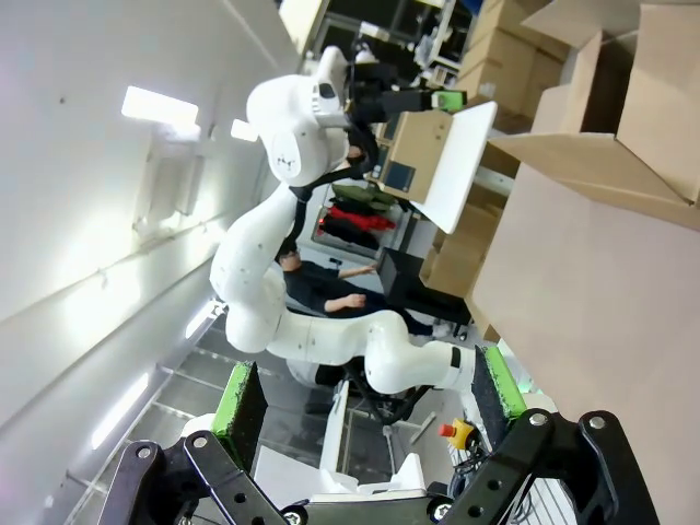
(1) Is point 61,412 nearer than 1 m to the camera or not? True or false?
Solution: false
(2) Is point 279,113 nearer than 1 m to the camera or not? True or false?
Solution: true
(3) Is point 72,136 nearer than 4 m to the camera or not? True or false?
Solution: true
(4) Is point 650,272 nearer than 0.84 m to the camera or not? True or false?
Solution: true
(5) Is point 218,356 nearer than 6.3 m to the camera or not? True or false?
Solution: true
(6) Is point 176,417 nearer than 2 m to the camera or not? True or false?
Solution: false
